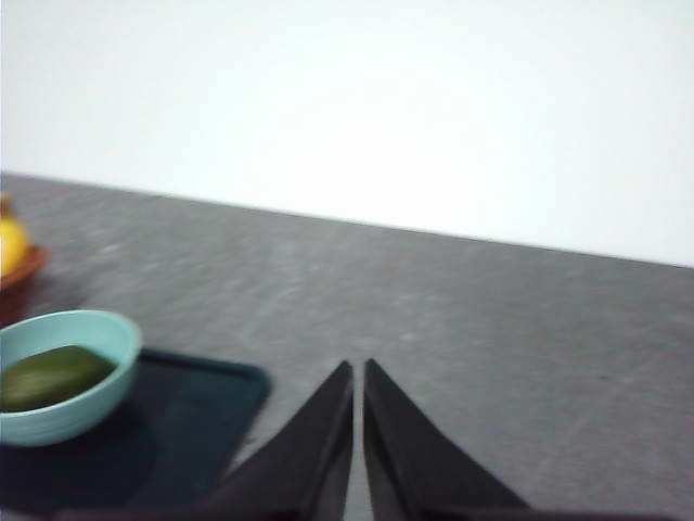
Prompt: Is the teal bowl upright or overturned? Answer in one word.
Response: Upright

Prompt: Estimate how far from the lens the spot at pixel <106, 223> is. (Unit: inches) Leave out the unit.
Response: 28.0

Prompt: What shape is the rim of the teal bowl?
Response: The rim of the teal bowl is round.

Prompt: quick q: the spot at pixel <617, 24> under 55 inches from the cam? Return a boolean.
Response: True

Prompt: Estimate the real-world distance between the spot at pixel <35, 124> and the teal bowl at <106, 401>. (Unit: inches) Leave out the unit.
Response: 26.8

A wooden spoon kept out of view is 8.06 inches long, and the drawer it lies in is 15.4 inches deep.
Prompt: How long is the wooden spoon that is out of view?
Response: 8.06 inches

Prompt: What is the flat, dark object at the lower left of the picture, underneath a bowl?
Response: A dark tray

